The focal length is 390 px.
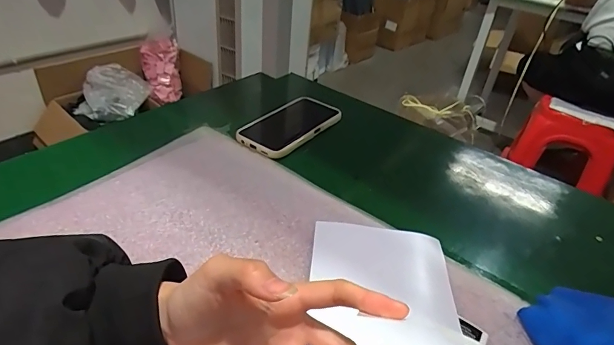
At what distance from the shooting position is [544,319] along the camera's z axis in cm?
34.2

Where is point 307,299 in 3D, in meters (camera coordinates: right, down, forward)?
(0.001, 0.076, 0.234)

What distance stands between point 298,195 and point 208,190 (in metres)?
0.10

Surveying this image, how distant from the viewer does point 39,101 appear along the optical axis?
156.6 centimetres

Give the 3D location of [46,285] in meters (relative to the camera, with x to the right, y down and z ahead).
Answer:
(-0.159, 0.069, 0.241)

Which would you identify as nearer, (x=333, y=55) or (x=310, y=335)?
(x=310, y=335)

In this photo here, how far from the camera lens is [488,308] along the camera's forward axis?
0.35 meters

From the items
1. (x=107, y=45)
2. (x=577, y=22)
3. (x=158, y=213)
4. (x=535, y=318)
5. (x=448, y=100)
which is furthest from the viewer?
(x=448, y=100)

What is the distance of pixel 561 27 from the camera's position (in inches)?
60.60

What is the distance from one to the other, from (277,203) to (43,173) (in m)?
0.32

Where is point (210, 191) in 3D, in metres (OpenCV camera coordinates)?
(-0.108, 0.021, 0.439)

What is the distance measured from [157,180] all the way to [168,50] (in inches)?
64.81

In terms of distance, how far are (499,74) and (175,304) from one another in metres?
2.50

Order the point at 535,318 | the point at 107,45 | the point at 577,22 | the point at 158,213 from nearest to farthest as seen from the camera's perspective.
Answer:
the point at 535,318
the point at 158,213
the point at 577,22
the point at 107,45

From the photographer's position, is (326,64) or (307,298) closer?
(307,298)

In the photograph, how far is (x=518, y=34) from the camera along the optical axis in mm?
2179

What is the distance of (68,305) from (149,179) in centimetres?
23.4

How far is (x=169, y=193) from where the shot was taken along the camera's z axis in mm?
428

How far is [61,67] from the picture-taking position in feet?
4.95

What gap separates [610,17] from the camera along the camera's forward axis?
1.27 m

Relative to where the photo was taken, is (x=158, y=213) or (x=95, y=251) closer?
(x=95, y=251)

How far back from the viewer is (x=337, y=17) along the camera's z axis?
2.53m

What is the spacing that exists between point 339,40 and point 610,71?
5.632ft
